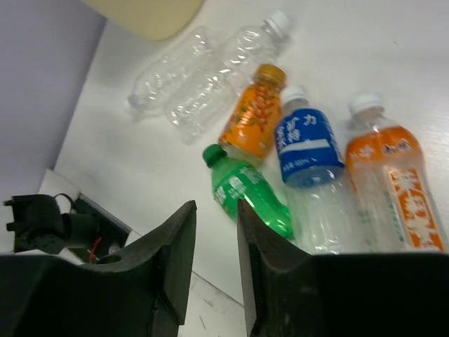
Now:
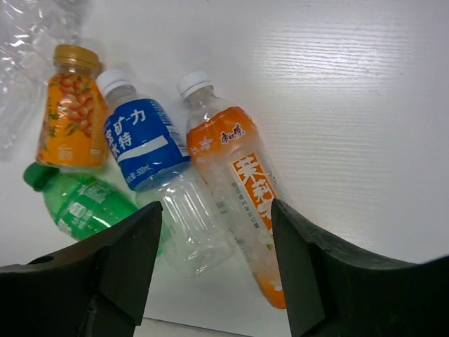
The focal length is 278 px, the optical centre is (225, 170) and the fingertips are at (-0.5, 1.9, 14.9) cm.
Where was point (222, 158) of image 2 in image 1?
[380, 167]
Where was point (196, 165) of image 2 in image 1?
[350, 171]
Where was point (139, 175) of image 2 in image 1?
[296, 165]
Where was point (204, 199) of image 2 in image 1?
[348, 203]
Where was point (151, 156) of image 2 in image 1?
[311, 153]
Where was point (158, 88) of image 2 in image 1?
[327, 108]
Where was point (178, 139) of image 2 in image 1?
[337, 147]
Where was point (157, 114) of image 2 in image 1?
[324, 122]
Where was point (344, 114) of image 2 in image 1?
out of view
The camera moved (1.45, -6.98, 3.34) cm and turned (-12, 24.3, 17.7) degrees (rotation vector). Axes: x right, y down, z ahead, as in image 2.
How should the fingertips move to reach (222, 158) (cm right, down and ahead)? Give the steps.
Match in image 1: (380, 167)
Lens distortion: small
Corrected for the turn = (380, 167) rotated by (12, -24.3, -17.7) degrees = (237, 86)
Shift in y = 86 - 158 = -72 px
Pixels from centre = 86 - 170 = -84 px
Depth = (focal length * move down - pixels from centre * move ahead) / shift = (278 * (-6.98) - (-84) * 3.34) / (-72) = (-1940.44 - (-280.56)) / (-72) = -1659.88 / (-72) = 23.1 cm
Right of the camera = (x - centre x) * depth / focal length = (222 - 225) * 23.1 / 278 = -0.2 cm
Down from the camera = (y - centre y) * depth / focal length = (158 - 170) * 23.1 / 278 = -1.0 cm
From the fingertips = (right, down, depth) - fingertips = (-0.2, -1.0, 23.1) - (-0.5, 1.9, 14.9) = (0.3, -2.9, 8.2) cm
Between the fingers? no
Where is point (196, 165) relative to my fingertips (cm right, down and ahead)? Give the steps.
Match in image 1: (350, 171)
Lens distortion: small
Corrected for the turn = (350, 171) rotated by (12, -24.3, -17.7) degrees = (214, 96)
Shift in y = 96 - 165 = -69 px
Pixels from centre = 96 - 170 = -74 px
Depth = (focal length * move down - pixels from centre * move ahead) / shift = (278 * (-6.98) - (-74) * 3.34) / (-69) = (-1940.44 - (-247.16)) / (-69) = -1693.28 / (-69) = 24.5 cm
Right of the camera = (x - centre x) * depth / focal length = (196 - 225) * 24.5 / 278 = -2.6 cm
Down from the camera = (y - centre y) * depth / focal length = (165 - 170) * 24.5 / 278 = -0.4 cm
From the fingertips = (right, down, depth) - fingertips = (-2.6, -0.4, 24.5) - (-0.5, 1.9, 14.9) = (-2.1, -2.3, 9.6) cm
Between the fingers? no
